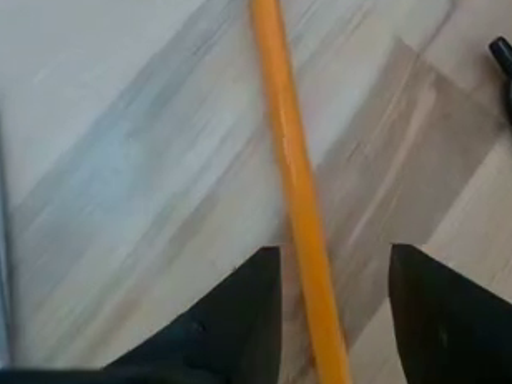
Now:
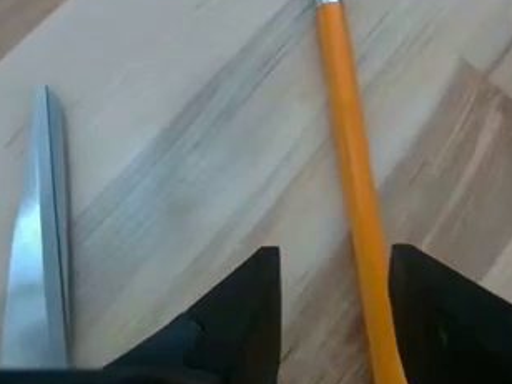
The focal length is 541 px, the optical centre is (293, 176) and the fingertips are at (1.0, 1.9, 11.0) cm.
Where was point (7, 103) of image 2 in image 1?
out of view
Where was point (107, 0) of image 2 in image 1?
out of view
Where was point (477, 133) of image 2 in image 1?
[411, 111]
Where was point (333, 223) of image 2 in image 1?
[270, 203]
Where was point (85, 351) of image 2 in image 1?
[28, 343]
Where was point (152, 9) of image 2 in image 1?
out of view
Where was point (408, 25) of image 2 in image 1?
[341, 6]
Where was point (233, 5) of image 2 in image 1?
out of view
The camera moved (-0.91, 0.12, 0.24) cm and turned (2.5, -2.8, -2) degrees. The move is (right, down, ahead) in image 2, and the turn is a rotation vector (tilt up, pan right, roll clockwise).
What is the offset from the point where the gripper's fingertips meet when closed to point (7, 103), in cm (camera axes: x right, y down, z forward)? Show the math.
Match in image 1: out of view, so can't triangulate
Depth ≈ 13.1 cm
Right of the camera = (x − centre x) × depth ÷ focal length = (7 − 293) × 13.1 ÷ 541 = -6.9 cm
Down from the camera = (y − centre y) × depth ÷ focal length = (103 − 176) × 13.1 ÷ 541 = -1.8 cm
Offset = (right, down, depth) − fingertips = (-6.9, -1.8, 13.1) − (1.0, 1.9, 11.0) = (-7.9, -3.7, 2.1) cm
Would the fingertips close on that exact spot? no
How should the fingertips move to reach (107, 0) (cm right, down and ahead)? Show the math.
Match in image 1: out of view, so can't triangulate
Depth ≈ 13.9 cm
Right of the camera = (x − centre x) × depth ÷ focal length = (107 − 293) × 13.9 ÷ 541 = -4.8 cm
Down from the camera = (y − centre y) × depth ÷ focal length = (0 − 176) × 13.9 ÷ 541 = -4.5 cm
Offset = (right, down, depth) − fingertips = (-4.8, -4.5, 13.9) − (1.0, 1.9, 11.0) = (-5.8, -6.4, 2.9) cm
Would the fingertips close on that exact spot? no
